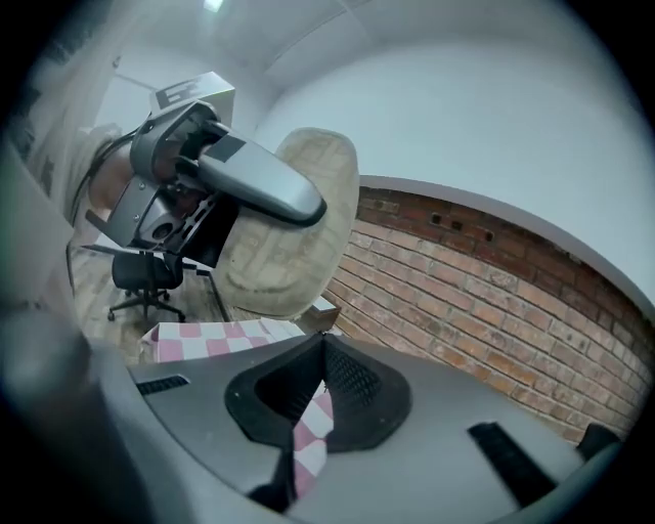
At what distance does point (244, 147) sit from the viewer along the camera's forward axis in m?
0.09

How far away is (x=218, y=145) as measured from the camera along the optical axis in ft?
0.28

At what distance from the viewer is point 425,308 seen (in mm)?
464

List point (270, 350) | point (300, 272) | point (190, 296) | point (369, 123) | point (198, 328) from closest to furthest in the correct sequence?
point (270, 350) < point (300, 272) < point (198, 328) < point (369, 123) < point (190, 296)

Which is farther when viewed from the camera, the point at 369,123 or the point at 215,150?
the point at 369,123

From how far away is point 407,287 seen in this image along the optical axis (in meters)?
0.51

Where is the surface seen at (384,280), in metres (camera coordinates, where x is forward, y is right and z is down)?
(0.569, 0.212, 0.078)

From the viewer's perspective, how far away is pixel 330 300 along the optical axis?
2.282 feet

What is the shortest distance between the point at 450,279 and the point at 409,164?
1.345ft

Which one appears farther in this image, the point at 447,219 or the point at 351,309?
the point at 351,309

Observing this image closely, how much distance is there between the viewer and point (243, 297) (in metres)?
0.10

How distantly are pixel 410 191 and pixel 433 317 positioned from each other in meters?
0.45

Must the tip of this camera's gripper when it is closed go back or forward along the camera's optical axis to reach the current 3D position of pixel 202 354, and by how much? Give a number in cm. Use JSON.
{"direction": "forward", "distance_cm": 19.4}

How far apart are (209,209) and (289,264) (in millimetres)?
105

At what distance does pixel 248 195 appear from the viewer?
0.10m

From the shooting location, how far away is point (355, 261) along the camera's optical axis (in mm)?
656

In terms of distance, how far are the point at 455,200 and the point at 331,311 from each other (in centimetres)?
55.1

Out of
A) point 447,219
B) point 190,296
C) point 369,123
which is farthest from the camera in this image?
point 190,296

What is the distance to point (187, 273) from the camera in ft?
6.04

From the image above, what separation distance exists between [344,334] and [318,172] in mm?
635

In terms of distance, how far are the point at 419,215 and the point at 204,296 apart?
2.26 metres

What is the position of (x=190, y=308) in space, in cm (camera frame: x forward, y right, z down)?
(128.7, -147.0, 51.3)

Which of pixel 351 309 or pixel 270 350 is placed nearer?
pixel 270 350

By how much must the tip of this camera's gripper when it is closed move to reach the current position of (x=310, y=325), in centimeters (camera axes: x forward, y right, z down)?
(34.7, -4.9, 14.9)

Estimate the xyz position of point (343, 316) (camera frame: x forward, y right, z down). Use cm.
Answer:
(64.0, 6.2, 24.2)

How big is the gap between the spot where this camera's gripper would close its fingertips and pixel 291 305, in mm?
29

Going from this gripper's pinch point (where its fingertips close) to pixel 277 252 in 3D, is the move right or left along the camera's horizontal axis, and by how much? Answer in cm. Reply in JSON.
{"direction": "left", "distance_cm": 3.0}
